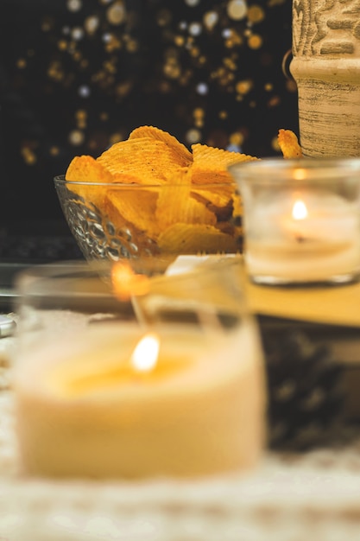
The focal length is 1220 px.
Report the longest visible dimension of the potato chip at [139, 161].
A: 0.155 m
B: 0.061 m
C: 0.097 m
B
